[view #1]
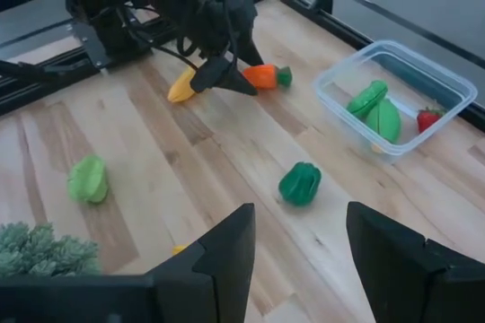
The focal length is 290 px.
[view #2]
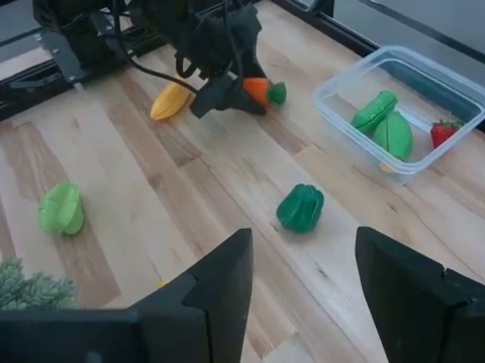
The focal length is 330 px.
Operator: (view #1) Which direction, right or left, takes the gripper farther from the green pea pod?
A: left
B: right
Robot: A
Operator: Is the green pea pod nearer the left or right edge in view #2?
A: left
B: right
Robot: B
